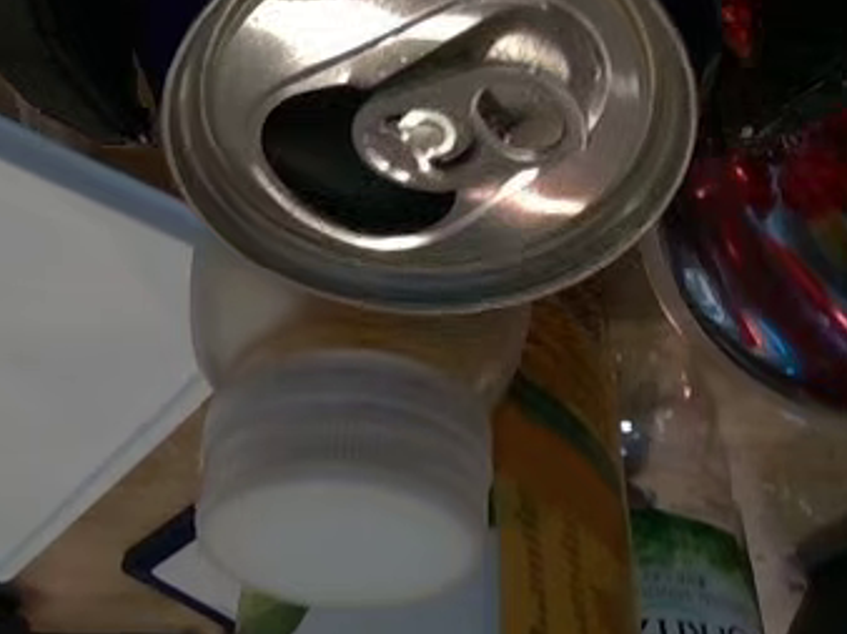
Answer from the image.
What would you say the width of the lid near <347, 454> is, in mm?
42
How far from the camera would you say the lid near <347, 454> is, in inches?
5
